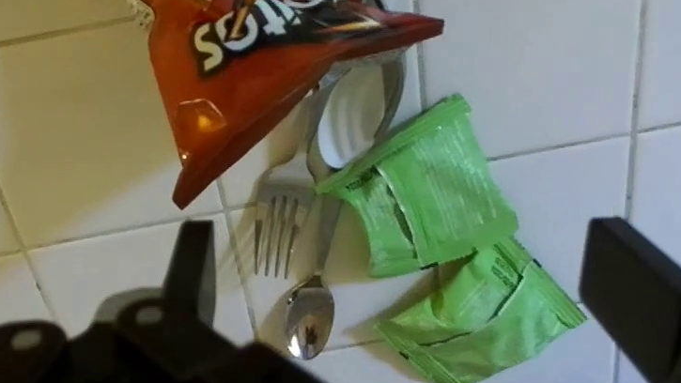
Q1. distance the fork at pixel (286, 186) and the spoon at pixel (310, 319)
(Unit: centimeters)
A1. 8.5 cm

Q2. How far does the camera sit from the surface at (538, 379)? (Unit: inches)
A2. 18.5 in

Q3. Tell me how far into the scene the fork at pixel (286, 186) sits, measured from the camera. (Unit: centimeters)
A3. 35.9 cm

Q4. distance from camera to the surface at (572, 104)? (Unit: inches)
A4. 14.6 in

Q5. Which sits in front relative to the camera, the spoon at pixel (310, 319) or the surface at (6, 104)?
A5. the surface at (6, 104)

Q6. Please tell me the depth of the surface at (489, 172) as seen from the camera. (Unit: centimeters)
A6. 38.3 cm

